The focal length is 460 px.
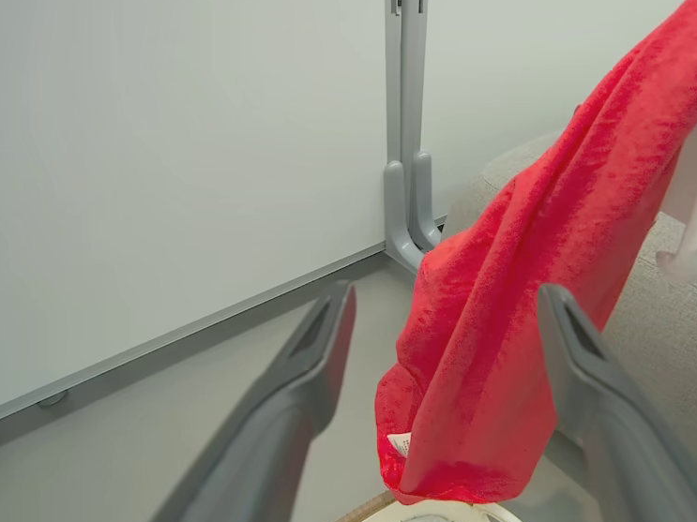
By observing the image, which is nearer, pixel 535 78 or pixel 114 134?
pixel 114 134

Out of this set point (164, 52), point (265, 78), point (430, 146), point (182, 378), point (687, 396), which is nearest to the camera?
point (687, 396)

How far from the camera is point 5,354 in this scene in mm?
644

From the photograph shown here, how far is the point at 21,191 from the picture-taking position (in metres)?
0.578

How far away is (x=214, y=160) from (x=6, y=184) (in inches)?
9.01

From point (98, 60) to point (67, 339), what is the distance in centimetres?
36.5

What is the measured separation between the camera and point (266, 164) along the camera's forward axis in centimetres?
71.7

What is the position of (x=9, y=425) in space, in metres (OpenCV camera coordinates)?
(-0.490, 0.240, 0.717)

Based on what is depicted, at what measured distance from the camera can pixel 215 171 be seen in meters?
0.683

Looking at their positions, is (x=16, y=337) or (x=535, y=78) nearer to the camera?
(x=16, y=337)

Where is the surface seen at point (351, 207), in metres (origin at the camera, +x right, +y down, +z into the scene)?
(0.009, -0.095, 0.835)

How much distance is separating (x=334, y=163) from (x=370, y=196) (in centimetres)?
10.0

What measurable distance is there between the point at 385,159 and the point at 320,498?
55.6 centimetres

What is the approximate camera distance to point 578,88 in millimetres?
1017

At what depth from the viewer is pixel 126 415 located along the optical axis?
0.715 meters

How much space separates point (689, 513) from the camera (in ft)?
0.176

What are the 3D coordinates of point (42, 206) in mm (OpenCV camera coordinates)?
(-351, -61, 597)

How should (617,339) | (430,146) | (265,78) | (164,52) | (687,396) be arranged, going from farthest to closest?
1. (430,146)
2. (265,78)
3. (164,52)
4. (617,339)
5. (687,396)

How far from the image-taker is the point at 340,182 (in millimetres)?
801

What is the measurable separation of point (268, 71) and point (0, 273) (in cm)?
41.0

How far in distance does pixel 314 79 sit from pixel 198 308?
39.3cm

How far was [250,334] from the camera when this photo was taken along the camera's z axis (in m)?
0.844

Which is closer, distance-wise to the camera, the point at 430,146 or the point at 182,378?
the point at 182,378
